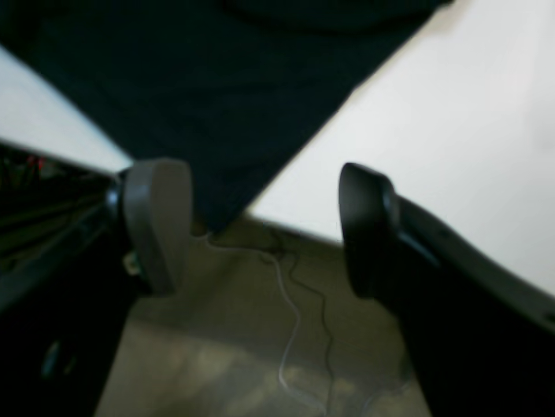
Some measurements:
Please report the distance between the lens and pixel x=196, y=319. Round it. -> That's 99 centimeters.
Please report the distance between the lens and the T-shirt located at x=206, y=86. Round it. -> That's 17 centimeters.
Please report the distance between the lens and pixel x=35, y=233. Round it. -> That's 35 centimeters.
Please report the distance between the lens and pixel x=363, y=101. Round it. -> That's 18 centimeters.
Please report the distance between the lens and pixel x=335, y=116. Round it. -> That's 18 centimeters.
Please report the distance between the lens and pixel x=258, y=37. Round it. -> That's 17 centimeters.
